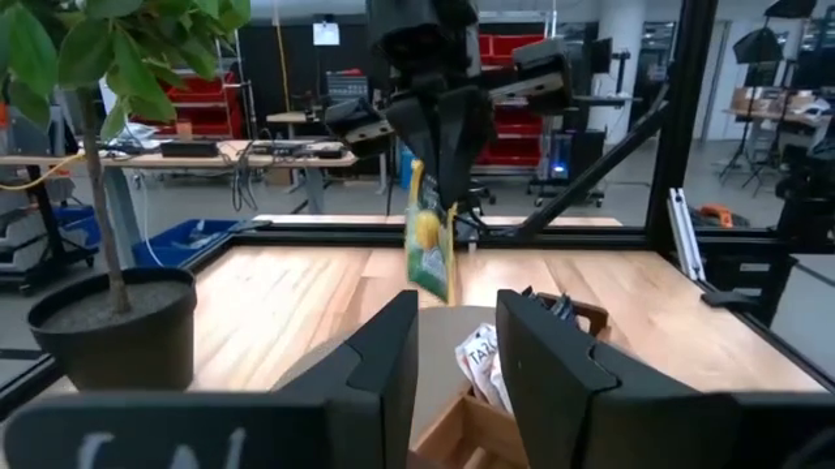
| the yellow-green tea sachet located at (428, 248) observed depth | 252 millimetres |
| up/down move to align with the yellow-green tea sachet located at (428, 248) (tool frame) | down: 36 millimetres |
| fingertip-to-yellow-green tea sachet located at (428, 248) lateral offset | left: 6 millimetres |
